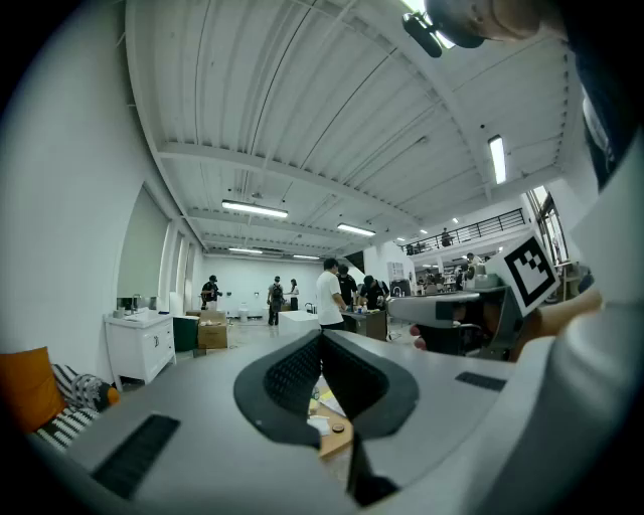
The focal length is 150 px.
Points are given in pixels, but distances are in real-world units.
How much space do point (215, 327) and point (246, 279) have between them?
2.96m

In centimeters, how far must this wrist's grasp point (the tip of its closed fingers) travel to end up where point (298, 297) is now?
589.4

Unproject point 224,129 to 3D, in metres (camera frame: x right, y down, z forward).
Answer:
(-1.115, -1.512, 1.290)

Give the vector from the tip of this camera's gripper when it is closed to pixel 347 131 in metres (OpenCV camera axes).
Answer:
(0.322, -1.555, 1.373)

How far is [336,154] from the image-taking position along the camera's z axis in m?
1.85

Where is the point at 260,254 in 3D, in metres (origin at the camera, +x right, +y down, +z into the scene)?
(-2.312, -0.099, 5.659)

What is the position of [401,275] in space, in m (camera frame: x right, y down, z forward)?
(2.889, 0.620, 4.952)

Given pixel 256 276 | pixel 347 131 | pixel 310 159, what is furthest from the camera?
pixel 256 276

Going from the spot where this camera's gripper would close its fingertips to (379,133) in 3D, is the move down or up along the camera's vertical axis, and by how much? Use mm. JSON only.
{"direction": "up", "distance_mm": 1573}

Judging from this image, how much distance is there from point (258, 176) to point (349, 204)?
190.6 cm

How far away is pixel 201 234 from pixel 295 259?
344.2 centimetres

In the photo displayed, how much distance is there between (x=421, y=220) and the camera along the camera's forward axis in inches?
146.07

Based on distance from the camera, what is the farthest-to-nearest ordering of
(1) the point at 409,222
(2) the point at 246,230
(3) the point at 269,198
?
(2) the point at 246,230 > (1) the point at 409,222 > (3) the point at 269,198

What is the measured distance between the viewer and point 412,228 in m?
3.93

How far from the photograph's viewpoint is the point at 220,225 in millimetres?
3860

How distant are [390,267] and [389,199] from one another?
265.2 centimetres

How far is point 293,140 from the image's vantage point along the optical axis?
1608 mm

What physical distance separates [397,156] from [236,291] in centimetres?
595.4

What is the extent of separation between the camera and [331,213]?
354.8 centimetres

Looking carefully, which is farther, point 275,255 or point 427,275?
point 275,255

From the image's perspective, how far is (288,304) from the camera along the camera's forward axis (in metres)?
5.17

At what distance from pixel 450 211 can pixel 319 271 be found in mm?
4929

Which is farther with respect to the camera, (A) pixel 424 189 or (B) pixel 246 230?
(B) pixel 246 230

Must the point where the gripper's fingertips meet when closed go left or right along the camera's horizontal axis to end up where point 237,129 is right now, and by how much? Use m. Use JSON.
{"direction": "left", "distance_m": 0.964}

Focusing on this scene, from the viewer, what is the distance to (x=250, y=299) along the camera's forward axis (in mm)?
5261

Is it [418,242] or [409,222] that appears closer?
[409,222]

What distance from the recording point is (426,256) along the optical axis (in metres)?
4.64
